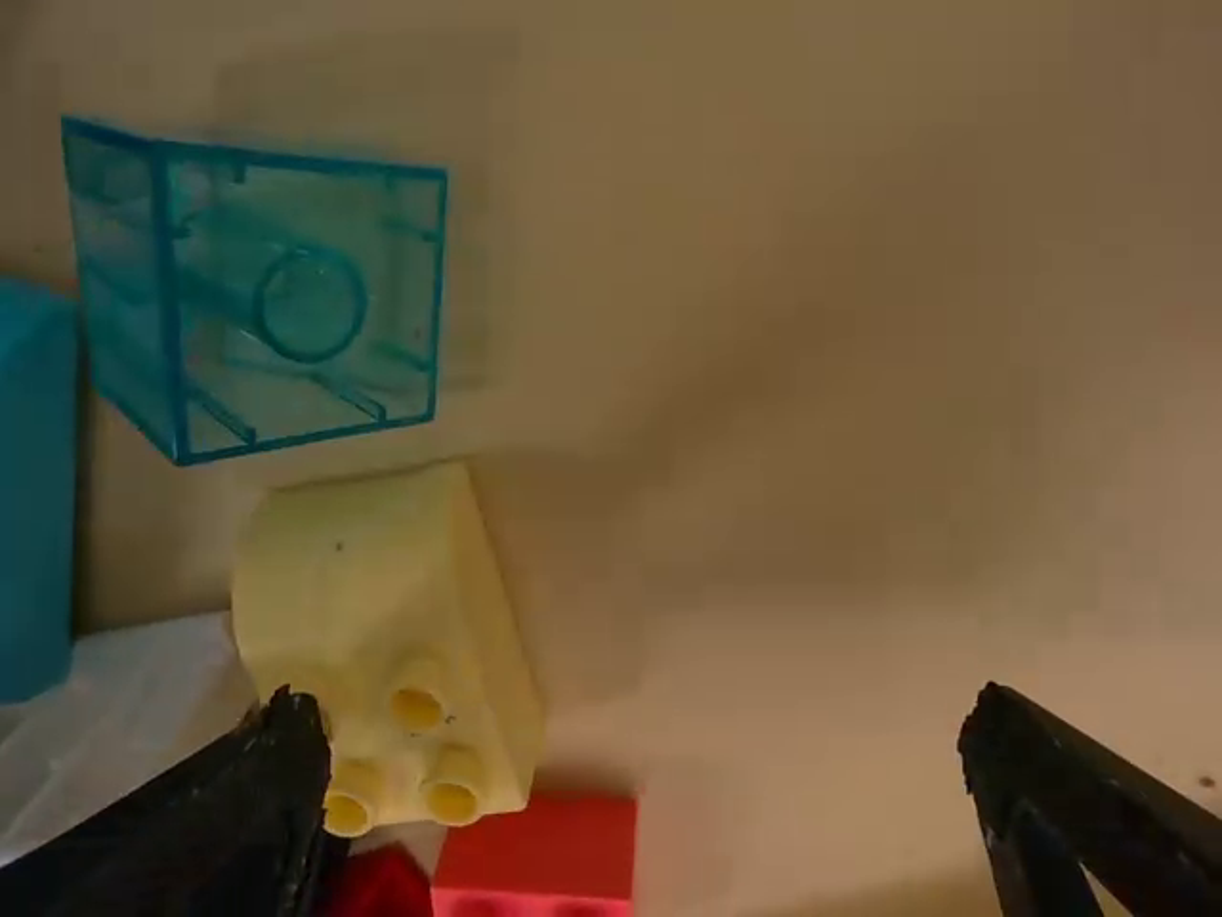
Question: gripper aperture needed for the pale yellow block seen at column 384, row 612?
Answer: around 4 cm

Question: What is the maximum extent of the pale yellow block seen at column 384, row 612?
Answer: around 6 cm

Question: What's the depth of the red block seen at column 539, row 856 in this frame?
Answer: around 12 cm

